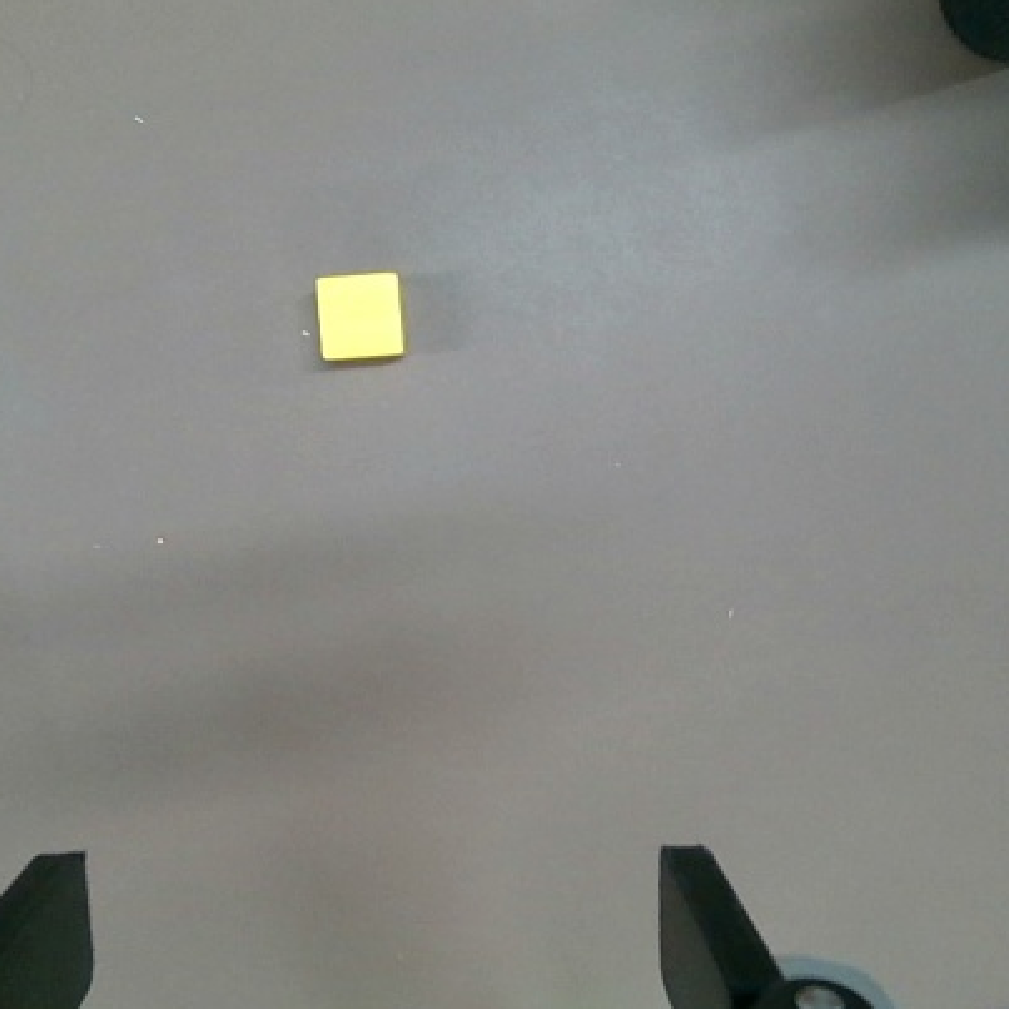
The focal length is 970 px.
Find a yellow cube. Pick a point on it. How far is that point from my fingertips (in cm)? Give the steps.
Where the fingertips would meet: at (375, 867), depth ≈ 16.4 cm
Yellow cube: at (359, 309), depth ≈ 59.6 cm
Forward = object depth − fingertip depth = 59.6 − 16.4 = 43.2 cm
Right of the fingertips ≈ -3.8 cm
Down from the fingertips ≈ -18.6 cm
Straight-line distance = √(forward² + right² + down²) = √(43.2² + (-3.8)² + (-18.6)²) = 47.2 cm
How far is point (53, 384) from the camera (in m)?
0.64
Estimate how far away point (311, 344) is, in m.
0.64
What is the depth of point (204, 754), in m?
0.68
